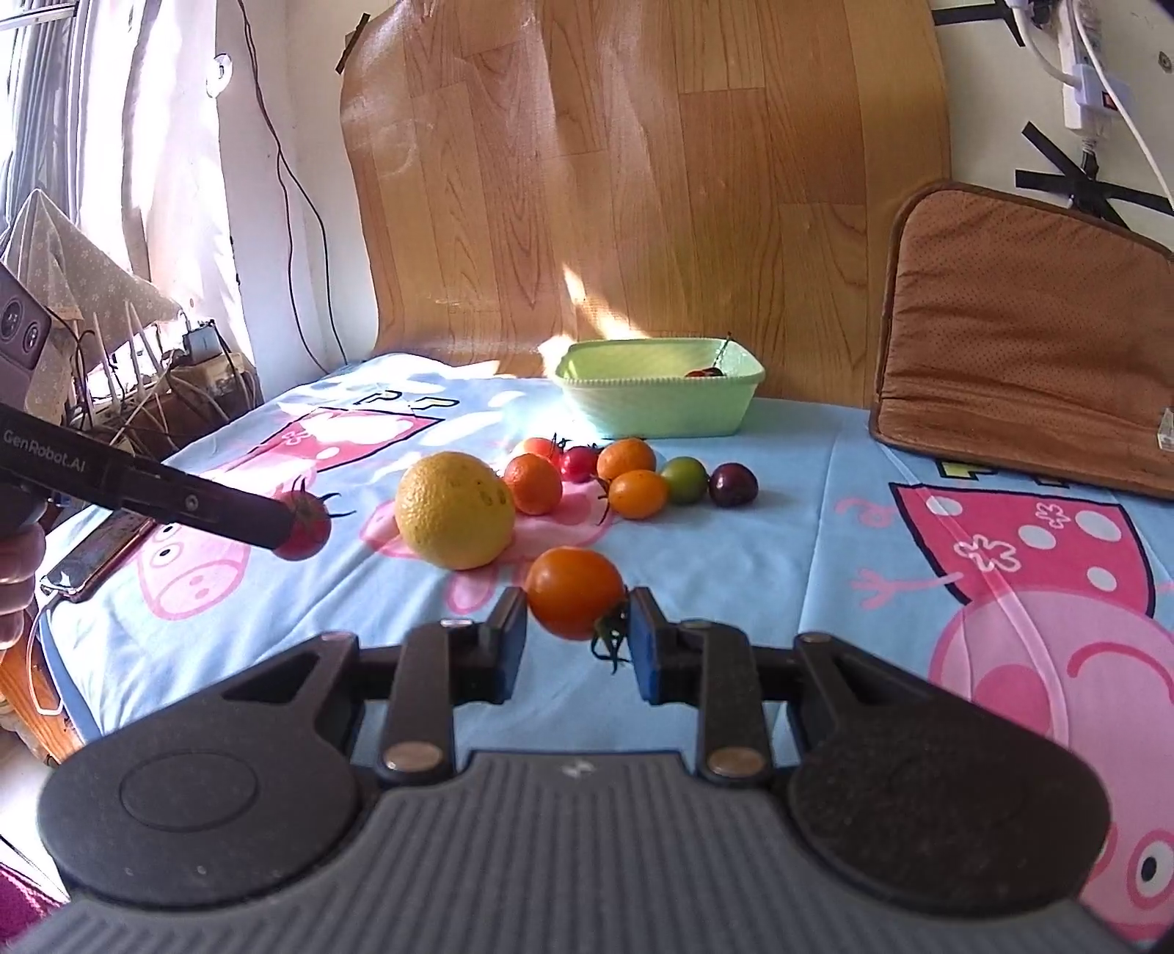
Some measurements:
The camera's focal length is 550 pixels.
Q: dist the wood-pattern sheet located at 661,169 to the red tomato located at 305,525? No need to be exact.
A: 49 cm
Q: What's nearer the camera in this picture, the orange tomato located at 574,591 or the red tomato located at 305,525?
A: the orange tomato
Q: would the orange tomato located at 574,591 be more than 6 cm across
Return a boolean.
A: false
